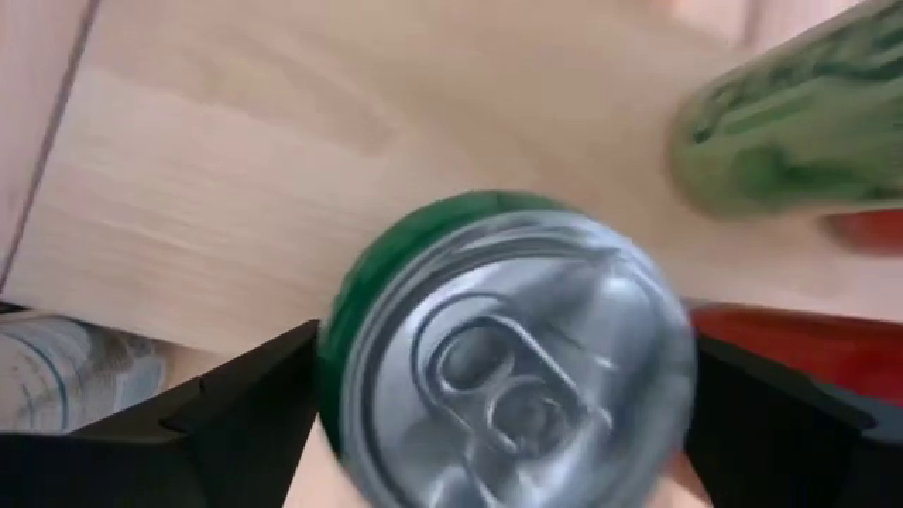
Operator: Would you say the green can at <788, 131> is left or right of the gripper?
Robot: Right.
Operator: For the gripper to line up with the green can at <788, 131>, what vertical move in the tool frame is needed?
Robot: Up 42 mm.
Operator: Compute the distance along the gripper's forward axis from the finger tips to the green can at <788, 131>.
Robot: Around 57 mm.
